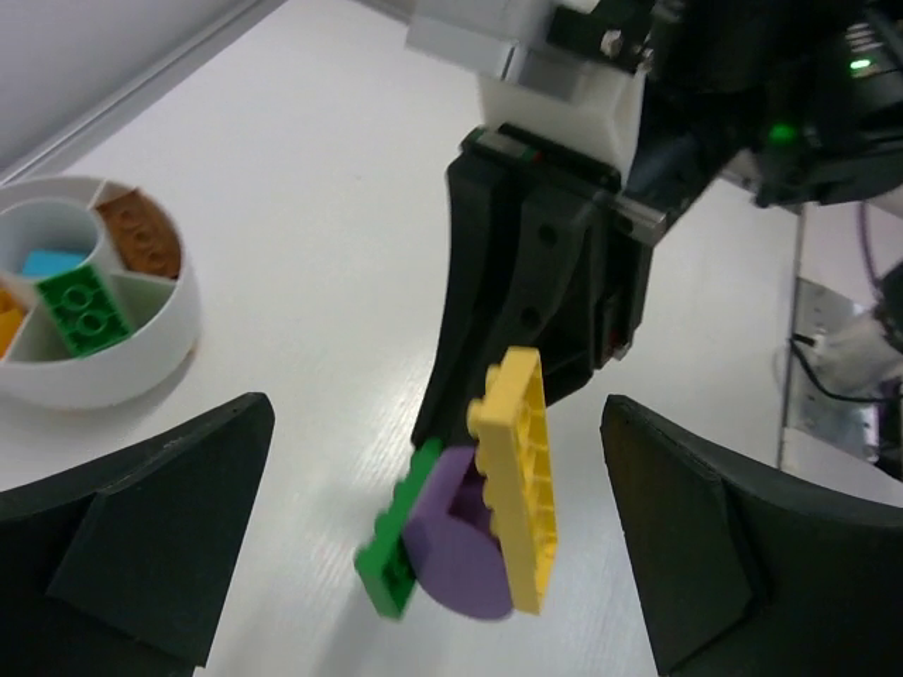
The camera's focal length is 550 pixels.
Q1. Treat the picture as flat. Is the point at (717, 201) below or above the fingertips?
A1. above

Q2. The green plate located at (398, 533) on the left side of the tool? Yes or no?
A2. yes

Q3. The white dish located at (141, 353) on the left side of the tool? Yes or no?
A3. yes

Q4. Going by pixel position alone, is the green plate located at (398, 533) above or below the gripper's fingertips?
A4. below

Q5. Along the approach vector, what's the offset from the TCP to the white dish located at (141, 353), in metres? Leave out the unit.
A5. 0.135

